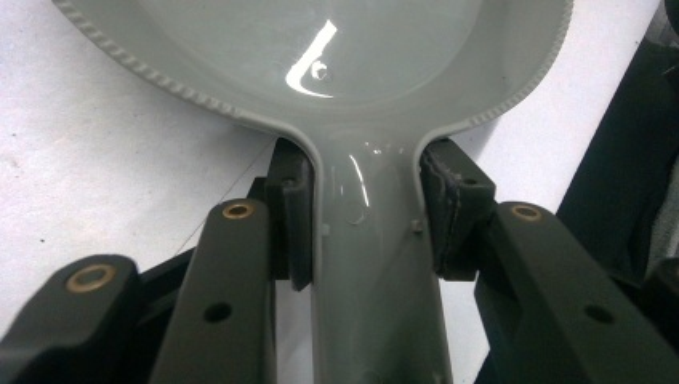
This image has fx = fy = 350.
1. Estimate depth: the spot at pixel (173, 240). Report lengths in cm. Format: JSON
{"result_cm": 10.2}
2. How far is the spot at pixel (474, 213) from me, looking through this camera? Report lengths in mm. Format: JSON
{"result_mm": 77}
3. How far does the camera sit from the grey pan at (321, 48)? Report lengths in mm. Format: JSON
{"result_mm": 115}
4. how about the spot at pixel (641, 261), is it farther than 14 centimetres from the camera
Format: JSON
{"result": true}
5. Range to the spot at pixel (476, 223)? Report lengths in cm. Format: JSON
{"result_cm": 7.8}
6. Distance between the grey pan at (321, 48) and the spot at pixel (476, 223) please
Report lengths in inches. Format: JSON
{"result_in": 3.0}
